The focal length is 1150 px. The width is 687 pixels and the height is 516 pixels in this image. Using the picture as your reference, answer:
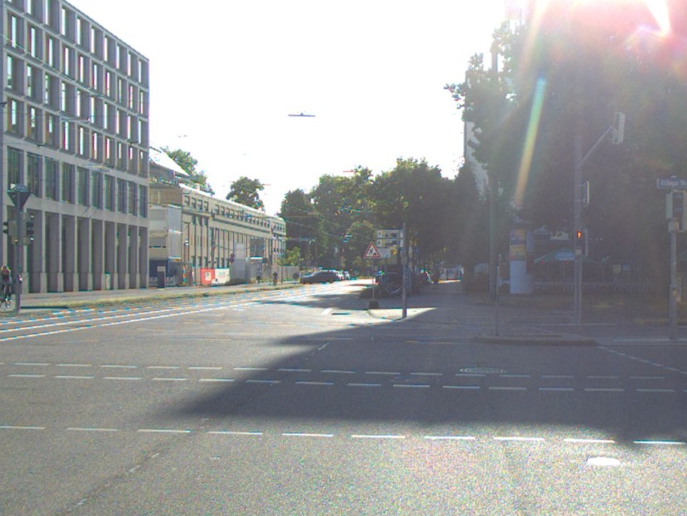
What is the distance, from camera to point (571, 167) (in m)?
44.9

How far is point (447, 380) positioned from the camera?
55.6ft

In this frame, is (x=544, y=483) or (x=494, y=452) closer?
(x=544, y=483)

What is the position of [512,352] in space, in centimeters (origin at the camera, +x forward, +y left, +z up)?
(2204, -326, -174)

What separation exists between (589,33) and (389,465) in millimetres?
38672

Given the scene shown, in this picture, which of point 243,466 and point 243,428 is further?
point 243,428

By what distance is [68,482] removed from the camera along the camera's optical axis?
8713 mm

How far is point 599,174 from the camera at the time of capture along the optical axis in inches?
1715

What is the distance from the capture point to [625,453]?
404 inches

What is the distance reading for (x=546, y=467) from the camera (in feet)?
30.9

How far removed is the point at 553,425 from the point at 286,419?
2.90m

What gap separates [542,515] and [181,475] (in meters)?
2.95

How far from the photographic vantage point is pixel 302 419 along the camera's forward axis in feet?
41.4

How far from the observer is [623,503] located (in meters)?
7.93

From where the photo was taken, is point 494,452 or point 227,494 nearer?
point 227,494

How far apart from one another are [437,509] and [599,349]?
50.5 feet

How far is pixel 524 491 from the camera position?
8383 mm

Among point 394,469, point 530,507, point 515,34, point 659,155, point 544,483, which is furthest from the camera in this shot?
point 515,34

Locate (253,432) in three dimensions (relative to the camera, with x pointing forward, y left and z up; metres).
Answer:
(11.46, 0.88, -1.64)

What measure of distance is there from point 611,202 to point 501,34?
10.7m

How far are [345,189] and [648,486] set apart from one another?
233 ft

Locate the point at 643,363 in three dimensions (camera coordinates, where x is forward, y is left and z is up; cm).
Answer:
(1958, -520, -176)

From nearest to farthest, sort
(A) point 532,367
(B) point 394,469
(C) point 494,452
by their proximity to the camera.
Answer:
(B) point 394,469
(C) point 494,452
(A) point 532,367
